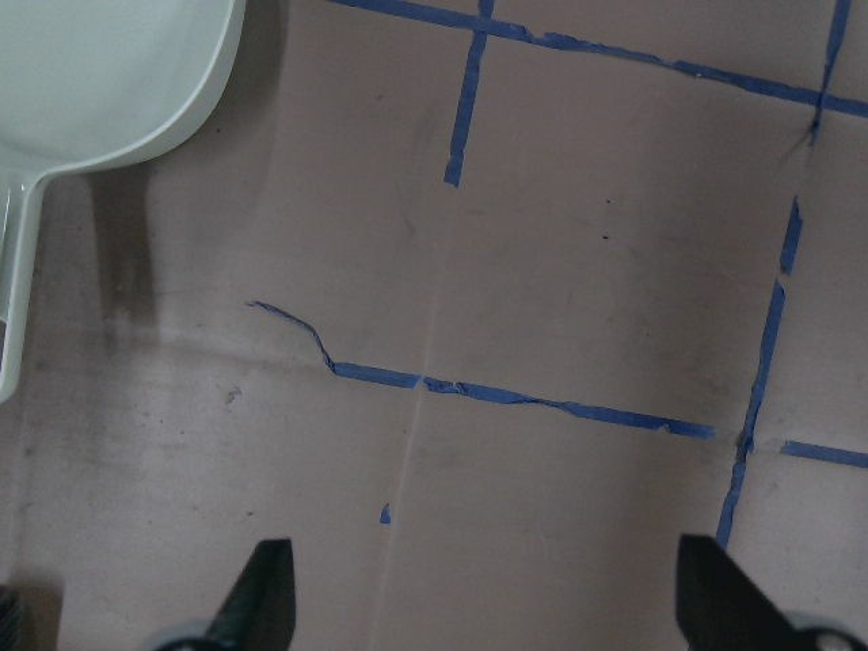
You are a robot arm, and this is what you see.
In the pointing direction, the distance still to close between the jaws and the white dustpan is 262 mm.
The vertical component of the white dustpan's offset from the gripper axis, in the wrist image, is 185 mm up.
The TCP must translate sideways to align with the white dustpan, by 221 mm to the left.
